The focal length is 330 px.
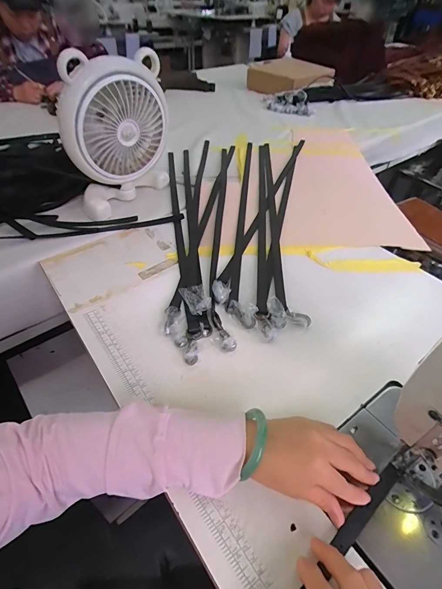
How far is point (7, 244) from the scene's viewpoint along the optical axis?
0.608 meters

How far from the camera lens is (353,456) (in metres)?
0.319

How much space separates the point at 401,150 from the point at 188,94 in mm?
860

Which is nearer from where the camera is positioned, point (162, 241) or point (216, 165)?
point (162, 241)

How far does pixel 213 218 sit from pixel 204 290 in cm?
22.2

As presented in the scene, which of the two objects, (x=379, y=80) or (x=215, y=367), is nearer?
(x=215, y=367)

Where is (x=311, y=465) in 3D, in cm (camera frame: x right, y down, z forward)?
(8.0, 15.0, 28.8)

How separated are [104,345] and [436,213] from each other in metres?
1.319

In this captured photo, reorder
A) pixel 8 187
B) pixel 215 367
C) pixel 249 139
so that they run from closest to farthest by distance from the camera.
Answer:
pixel 215 367, pixel 8 187, pixel 249 139

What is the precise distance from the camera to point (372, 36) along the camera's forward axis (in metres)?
1.568

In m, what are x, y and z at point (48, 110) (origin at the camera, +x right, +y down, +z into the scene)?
(-0.712, -0.758, 1.350)

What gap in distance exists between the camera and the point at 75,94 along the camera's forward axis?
1.848 ft

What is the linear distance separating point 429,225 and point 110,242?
43.11 inches

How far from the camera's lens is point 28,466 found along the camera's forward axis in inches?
11.75

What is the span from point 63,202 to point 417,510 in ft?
2.593

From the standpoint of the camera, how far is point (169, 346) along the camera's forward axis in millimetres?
444

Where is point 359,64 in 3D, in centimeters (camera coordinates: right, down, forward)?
(69.7, -115.4, 164.1)

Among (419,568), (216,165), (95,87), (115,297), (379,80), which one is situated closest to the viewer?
(419,568)

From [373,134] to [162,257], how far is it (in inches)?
34.50

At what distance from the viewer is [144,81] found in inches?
24.53

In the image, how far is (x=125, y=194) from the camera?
0.748 metres

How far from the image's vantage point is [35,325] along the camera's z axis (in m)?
0.656
